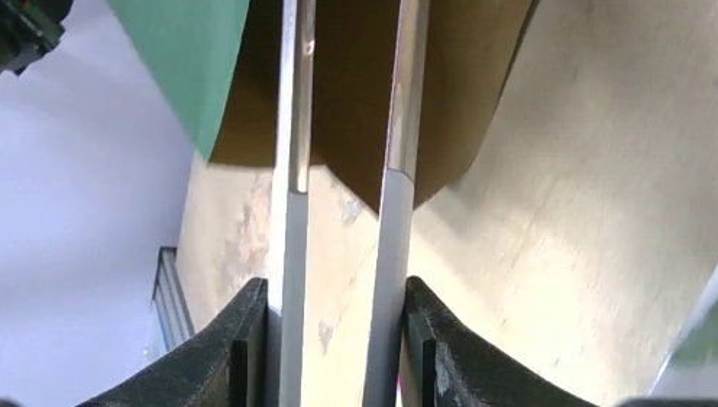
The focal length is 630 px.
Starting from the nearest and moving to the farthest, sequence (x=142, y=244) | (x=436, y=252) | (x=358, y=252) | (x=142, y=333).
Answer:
(x=436, y=252) → (x=358, y=252) → (x=142, y=244) → (x=142, y=333)

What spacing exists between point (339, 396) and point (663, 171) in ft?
0.675

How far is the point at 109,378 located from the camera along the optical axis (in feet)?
2.528

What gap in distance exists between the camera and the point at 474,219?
0.228 metres

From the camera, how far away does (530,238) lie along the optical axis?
0.665 feet

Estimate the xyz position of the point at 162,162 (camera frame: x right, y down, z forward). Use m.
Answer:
(-0.211, -0.043, 0.667)

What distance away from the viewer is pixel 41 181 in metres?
0.620

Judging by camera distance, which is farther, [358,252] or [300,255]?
[358,252]

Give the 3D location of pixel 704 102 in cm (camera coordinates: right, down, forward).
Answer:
(8.4, -2.4, 15.3)

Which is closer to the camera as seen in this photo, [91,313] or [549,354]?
[549,354]

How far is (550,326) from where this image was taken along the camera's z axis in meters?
0.193

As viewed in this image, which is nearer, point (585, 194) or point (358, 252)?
point (585, 194)

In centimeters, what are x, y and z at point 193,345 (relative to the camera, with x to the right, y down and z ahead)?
(-2.7, 2.3, 9.8)

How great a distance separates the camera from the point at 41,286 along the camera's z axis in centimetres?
67.2

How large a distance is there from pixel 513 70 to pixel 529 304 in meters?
0.079

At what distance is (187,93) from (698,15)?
0.145 metres

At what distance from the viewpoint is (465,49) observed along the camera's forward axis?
0.206 m

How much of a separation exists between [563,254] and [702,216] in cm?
4.5

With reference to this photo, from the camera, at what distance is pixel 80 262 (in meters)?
0.680

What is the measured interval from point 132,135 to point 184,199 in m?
0.095

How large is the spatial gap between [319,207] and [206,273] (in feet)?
0.799

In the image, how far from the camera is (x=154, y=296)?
0.731 m

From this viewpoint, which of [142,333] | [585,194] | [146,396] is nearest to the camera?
[146,396]
